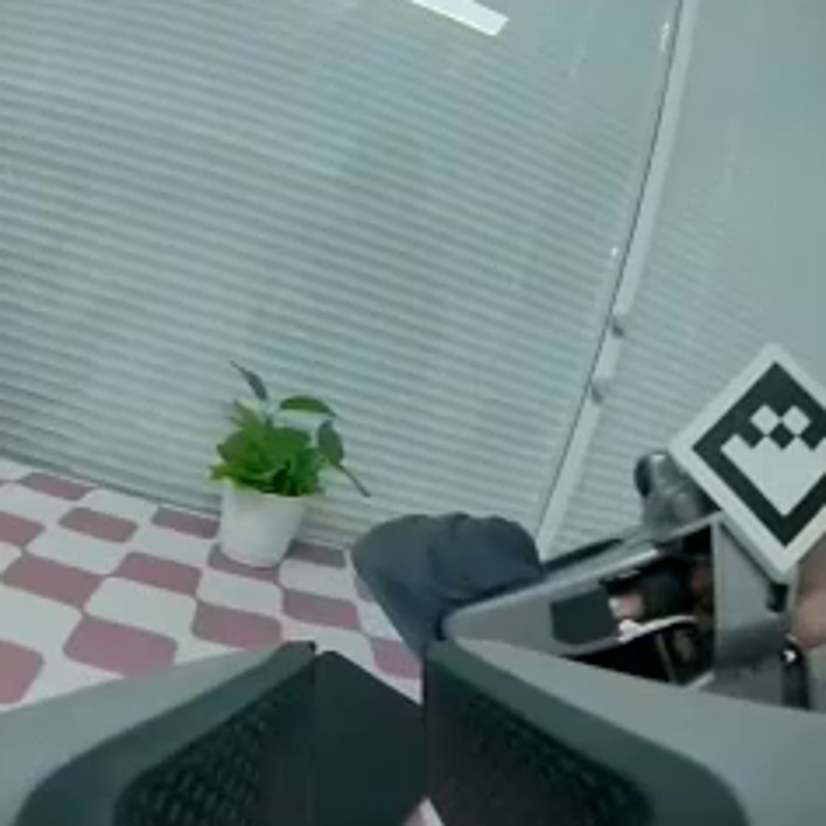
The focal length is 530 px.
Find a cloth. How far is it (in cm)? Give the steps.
Position in the image: (435, 551)
Edge pixels: (380, 603), (504, 519)
Apparent span = sqrt((504 - 380)**2 + (603 - 519)**2) = 150 px
Physical span ~ 7.1 cm
Depth = focal length * physical span / apparent span = 530 * 7.1 / 150 = 25.1 cm
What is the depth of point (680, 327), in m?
0.81
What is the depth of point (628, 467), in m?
0.82
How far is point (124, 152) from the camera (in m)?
0.65
